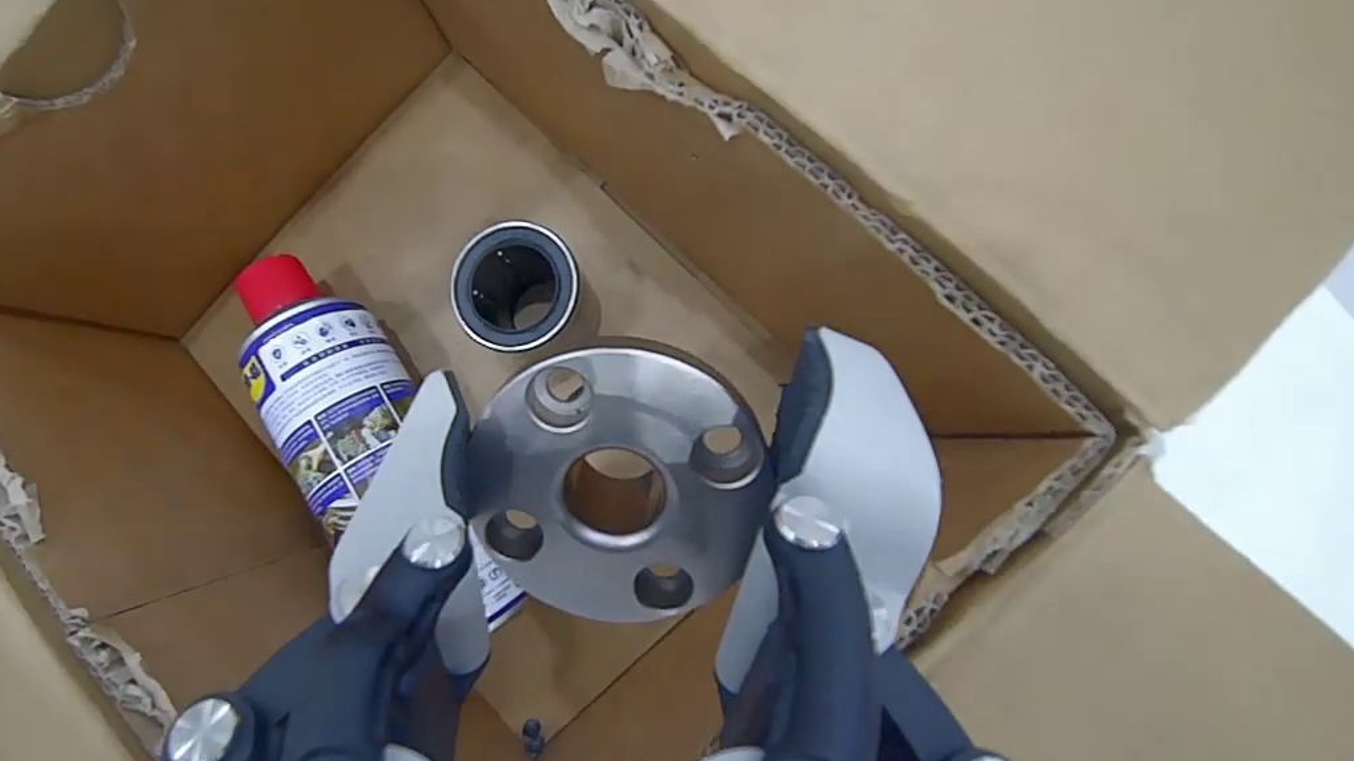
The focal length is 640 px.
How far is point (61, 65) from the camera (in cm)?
20.6
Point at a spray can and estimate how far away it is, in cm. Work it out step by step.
Position in the image: (329, 389)
Opposite edges: (261, 418), (391, 344)
Size in the image = sqrt((391 - 261)^2 + (418 - 344)^2) = 150 px
Physical size ≈ 6.2 cm
Depth = focal length * physical size / size in the image = 640 * 6.2 / 150 = 26.5 cm
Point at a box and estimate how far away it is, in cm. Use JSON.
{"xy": [975, 41], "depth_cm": 13.7}
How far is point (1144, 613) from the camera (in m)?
0.124
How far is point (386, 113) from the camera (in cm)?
33.9
